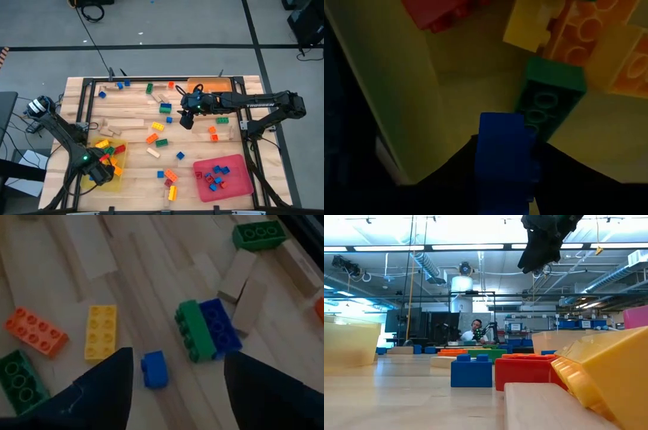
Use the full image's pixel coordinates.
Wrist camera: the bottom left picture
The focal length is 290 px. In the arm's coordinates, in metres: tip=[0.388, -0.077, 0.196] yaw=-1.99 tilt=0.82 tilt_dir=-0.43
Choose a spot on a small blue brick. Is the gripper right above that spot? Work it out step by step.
Small blue brick: pixel (154, 369)
Where the gripper would land: (163, 417)
Offset right in the image ≈ -0.010 m
Offset up in the image ≈ 0.042 m
Image right, in the arm's axes = (cos(yaw), sin(yaw)) = (cos(-1.99), sin(-1.99)) = (-0.407, -0.913)
Image up, in the arm's axes = (-sin(yaw), cos(yaw)) = (0.913, -0.407)
Move = offset right × image right + offset up × image up = -0.010 × (-0.407, -0.913) + 0.042 × (0.913, -0.407) = (0.042, -0.008) m
New position = tip + move = (0.388, -0.077) + (0.042, -0.008) = (0.430, -0.085) m
Length of the move = √(0.042² + (-0.008)²) = 0.043 m
Lined up (within 0.02 m)? 0.043 ≥ 0.02, so no
